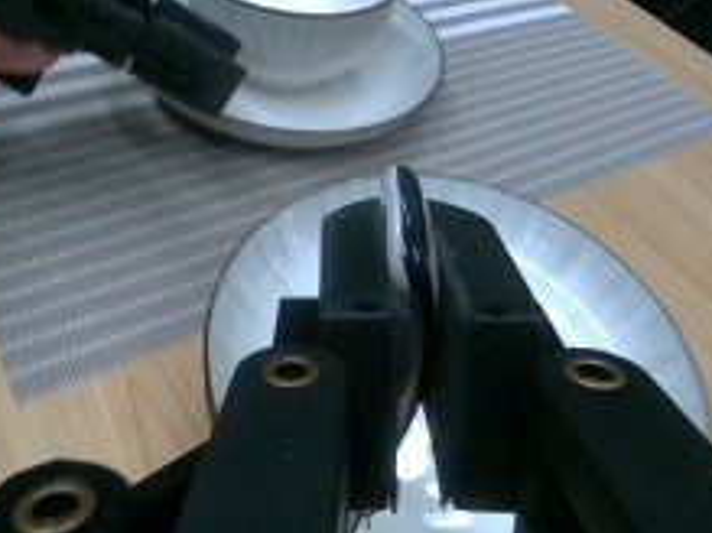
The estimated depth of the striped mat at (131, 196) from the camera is 13.0 inches.
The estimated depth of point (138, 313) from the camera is 11.4 inches.
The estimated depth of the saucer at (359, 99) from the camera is 15.7 inches.
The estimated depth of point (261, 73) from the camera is 14.2 inches.
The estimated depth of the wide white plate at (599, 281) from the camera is 11.7 inches.
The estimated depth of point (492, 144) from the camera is 16.0 inches.
